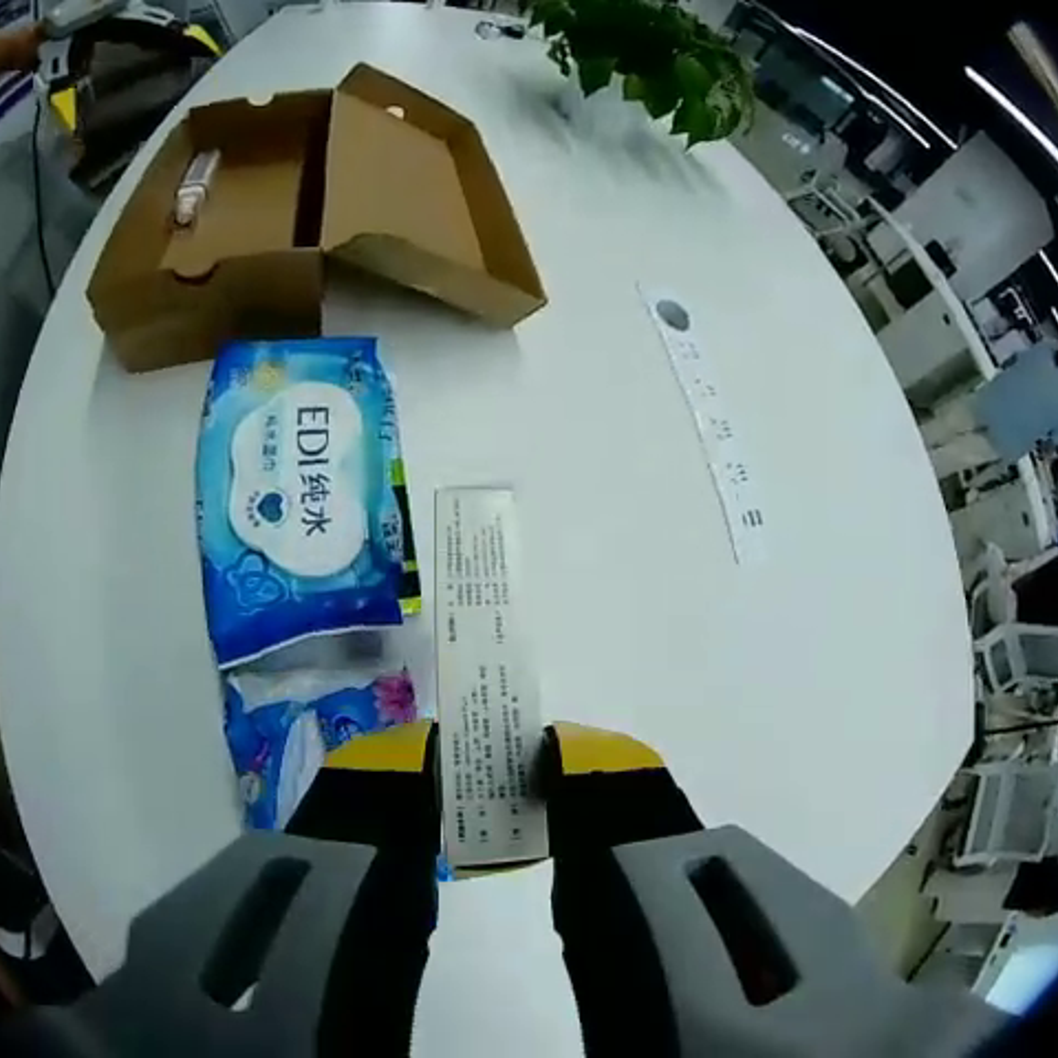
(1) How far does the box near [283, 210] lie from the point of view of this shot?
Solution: approximately 322 mm
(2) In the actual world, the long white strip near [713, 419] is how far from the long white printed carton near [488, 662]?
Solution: approximately 341 mm
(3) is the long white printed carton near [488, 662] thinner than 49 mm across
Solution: yes
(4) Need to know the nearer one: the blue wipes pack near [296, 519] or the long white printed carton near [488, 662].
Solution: the long white printed carton
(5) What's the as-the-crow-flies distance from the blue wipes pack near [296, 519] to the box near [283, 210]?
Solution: approximately 314 mm
